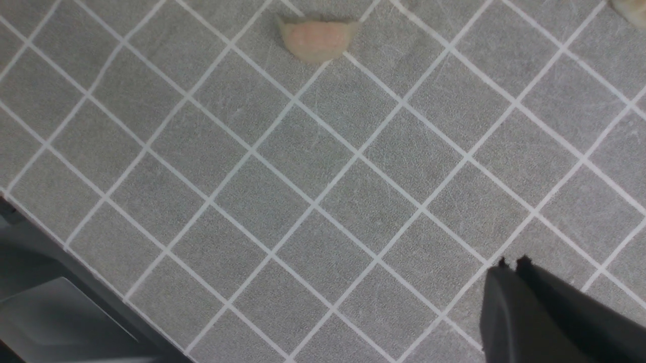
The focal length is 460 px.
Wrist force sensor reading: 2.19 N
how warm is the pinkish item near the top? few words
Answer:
Can't tell from a photo.
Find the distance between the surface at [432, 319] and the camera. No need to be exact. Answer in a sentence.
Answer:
The photo places the surface at [432, 319] at a depth of 27 cm.
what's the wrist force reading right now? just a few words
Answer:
2.19 N
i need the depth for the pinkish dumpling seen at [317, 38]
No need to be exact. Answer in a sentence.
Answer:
The distance between the camera and the pinkish dumpling seen at [317, 38] comes out to 25 cm.
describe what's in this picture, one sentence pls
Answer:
A wrist-camera view of a grey surface with white grid lines, a small pinkish dumpling-shaped item near the top, part of another pale item in the top right corner, a dark grey object at bottom left and a black gripper part at bottom right.
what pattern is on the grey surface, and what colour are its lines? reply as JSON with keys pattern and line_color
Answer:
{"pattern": "grid", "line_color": "white"}
